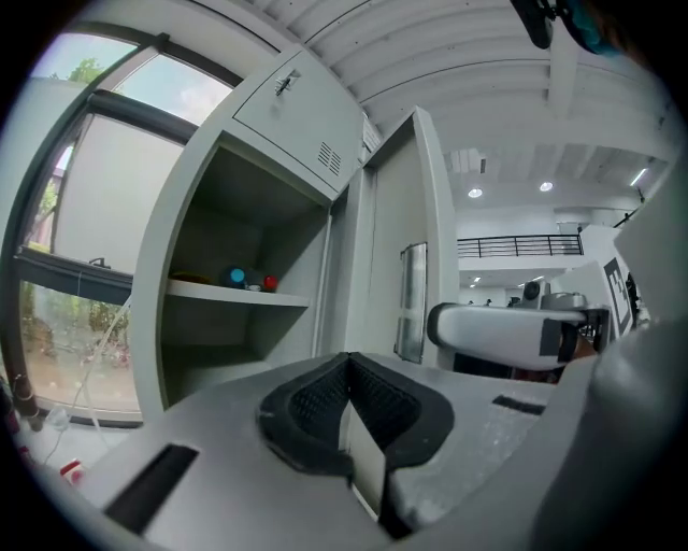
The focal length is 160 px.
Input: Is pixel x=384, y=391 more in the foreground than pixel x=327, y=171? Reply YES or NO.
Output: YES
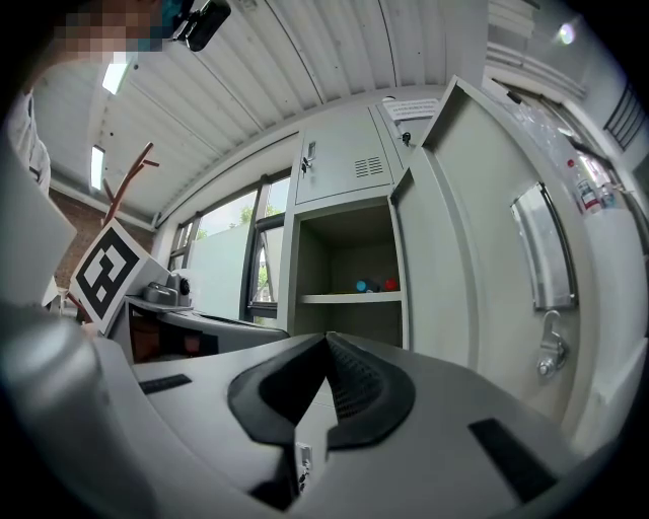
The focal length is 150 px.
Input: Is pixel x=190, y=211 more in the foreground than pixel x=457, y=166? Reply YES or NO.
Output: NO
